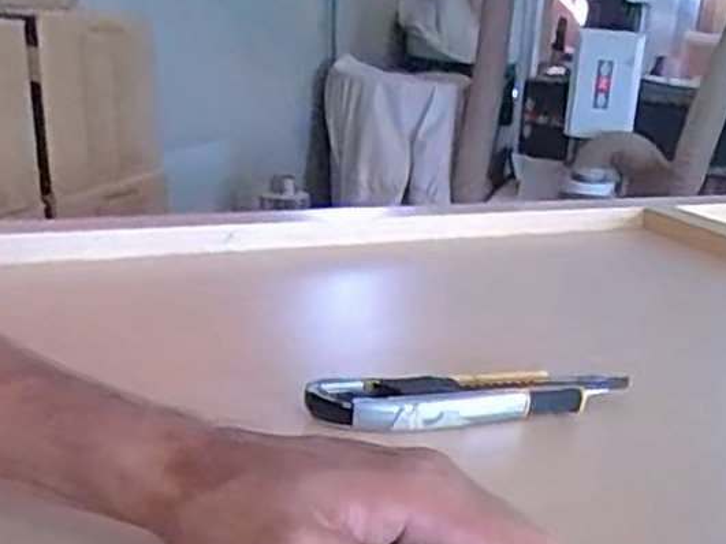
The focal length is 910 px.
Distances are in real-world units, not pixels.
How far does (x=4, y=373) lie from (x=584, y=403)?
262 mm

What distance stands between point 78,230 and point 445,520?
0.478 metres

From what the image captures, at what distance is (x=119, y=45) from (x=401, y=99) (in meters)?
1.450

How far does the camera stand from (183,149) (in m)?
2.365

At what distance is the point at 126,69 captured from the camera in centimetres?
151.2

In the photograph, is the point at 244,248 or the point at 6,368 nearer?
the point at 6,368

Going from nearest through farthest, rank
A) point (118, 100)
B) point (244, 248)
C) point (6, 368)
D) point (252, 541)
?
point (252, 541) < point (6, 368) < point (244, 248) < point (118, 100)

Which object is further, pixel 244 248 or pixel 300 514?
pixel 244 248

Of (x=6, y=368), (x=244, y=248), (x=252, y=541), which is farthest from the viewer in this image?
(x=244, y=248)

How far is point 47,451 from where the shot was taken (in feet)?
1.001

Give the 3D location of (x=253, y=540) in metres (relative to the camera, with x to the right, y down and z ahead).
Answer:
(-0.030, 0.074, 0.248)

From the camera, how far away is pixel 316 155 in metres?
2.937

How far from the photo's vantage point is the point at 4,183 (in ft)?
4.264

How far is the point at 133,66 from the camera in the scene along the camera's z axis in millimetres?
1517

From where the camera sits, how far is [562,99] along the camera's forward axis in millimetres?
2793

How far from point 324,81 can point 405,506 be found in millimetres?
2719

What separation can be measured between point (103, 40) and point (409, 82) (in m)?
1.539

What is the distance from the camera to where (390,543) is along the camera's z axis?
0.258 meters

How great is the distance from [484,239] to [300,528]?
0.571 m

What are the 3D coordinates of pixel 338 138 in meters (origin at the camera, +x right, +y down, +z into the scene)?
(-0.063, -0.398, 2.924)

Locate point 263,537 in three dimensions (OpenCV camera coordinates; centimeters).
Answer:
(-2.7, 7.3, 24.7)

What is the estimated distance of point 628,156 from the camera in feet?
9.297
